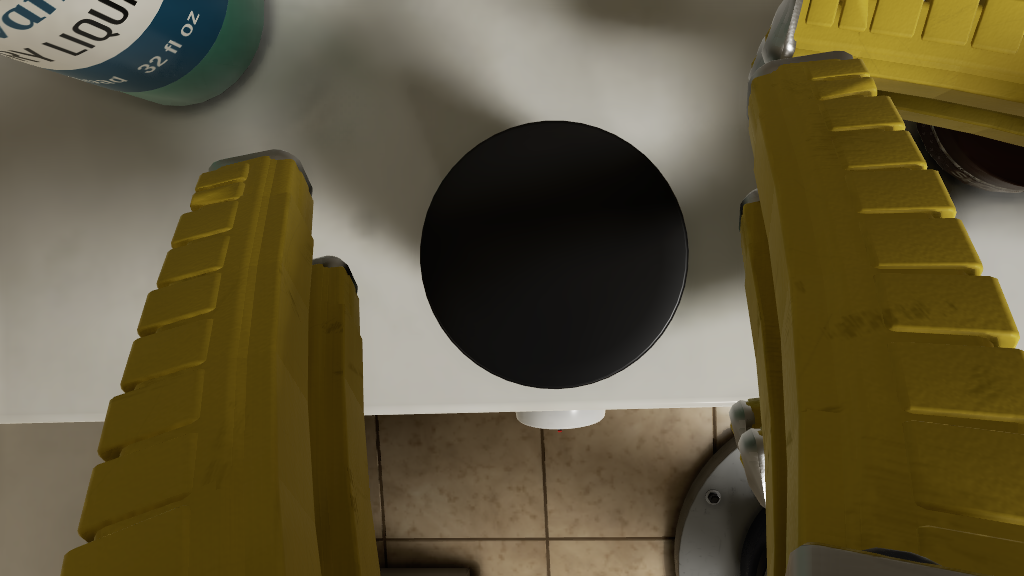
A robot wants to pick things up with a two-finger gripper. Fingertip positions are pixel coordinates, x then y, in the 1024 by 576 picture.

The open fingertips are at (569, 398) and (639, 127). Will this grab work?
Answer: Yes

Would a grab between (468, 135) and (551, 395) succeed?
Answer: Yes

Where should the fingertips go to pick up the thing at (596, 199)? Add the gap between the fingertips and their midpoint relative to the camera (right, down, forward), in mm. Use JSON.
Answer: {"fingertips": [[454, 155], [655, 352]], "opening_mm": 90, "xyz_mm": [14, -11, 207]}

